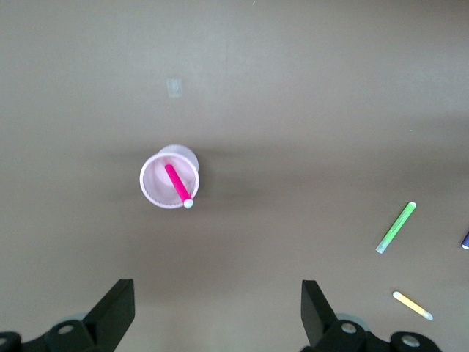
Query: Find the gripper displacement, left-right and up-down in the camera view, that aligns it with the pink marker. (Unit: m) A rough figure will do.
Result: Getting the TCP in line with the pink marker takes 0.07 m to the left and 0.01 m up.
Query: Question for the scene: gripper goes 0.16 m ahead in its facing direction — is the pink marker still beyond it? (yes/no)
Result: yes
